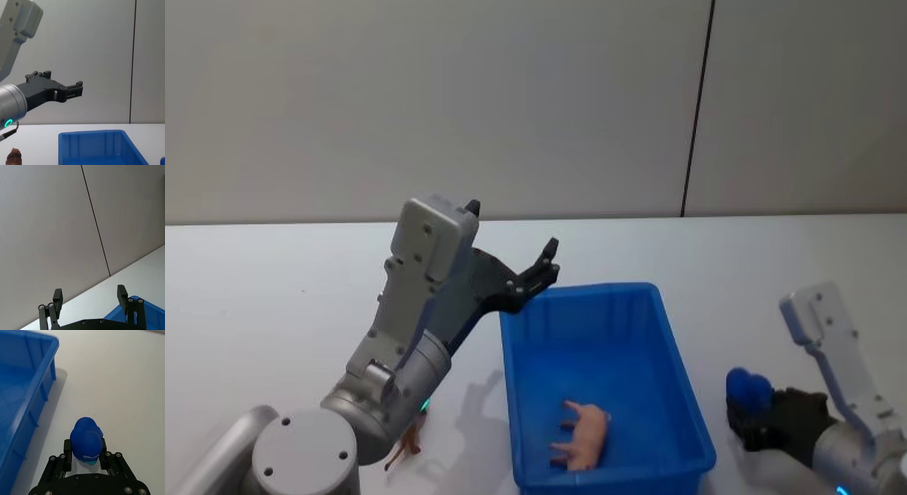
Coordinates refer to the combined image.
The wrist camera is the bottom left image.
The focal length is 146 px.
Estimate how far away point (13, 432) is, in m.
0.138
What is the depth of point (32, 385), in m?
0.170
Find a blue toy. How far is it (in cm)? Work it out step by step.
Pixel: (86, 440)
Endpoints: (77, 459), (95, 422)
Size in pixels = √((95 - 77)² + (459 - 422)²) = 41 px
Real size ≈ 4.5 cm
Distance from the camera = focal length · real size / size in pixels = 146 · 4.5 / 41 = 16.0 cm
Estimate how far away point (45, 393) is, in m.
0.224
